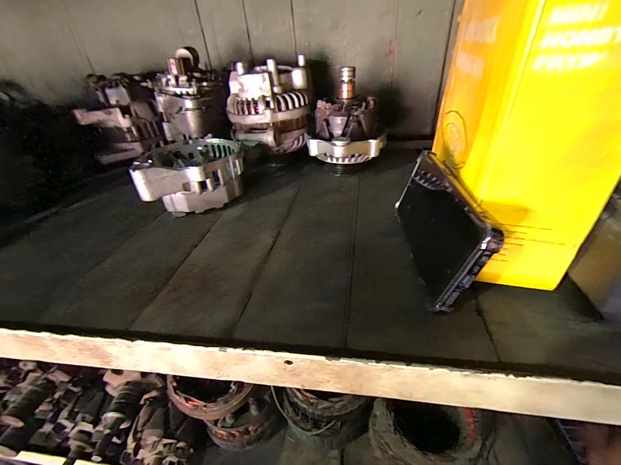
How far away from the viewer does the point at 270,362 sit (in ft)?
0.611

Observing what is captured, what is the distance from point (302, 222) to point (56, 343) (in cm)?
24.2

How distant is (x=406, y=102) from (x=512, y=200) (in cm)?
40.9

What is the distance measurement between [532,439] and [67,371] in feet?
2.129

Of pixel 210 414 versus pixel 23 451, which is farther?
pixel 23 451

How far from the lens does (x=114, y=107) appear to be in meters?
0.455

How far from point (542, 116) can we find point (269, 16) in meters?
0.506

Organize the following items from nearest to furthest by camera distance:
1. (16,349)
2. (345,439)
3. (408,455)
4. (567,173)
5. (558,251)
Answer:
(567,173), (558,251), (16,349), (408,455), (345,439)

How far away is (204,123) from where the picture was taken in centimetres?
44.1

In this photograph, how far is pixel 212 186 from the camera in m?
0.348

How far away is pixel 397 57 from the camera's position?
497 millimetres

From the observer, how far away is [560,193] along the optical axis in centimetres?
18.2

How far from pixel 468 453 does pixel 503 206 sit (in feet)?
1.010

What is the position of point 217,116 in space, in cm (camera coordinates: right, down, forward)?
(-15.5, -19.2, 46.9)

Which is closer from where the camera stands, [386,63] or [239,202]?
[239,202]

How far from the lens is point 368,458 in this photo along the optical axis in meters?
0.394

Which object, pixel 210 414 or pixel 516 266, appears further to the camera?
pixel 210 414

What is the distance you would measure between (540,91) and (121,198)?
2.133 ft

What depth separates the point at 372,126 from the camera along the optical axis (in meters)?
0.405

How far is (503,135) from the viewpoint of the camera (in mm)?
175

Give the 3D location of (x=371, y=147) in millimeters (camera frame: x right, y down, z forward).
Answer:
(85, -117, 391)

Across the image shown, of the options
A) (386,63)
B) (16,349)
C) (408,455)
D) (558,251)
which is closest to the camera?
(558,251)

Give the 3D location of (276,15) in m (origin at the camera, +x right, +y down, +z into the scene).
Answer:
(-0.061, -0.382, 0.496)
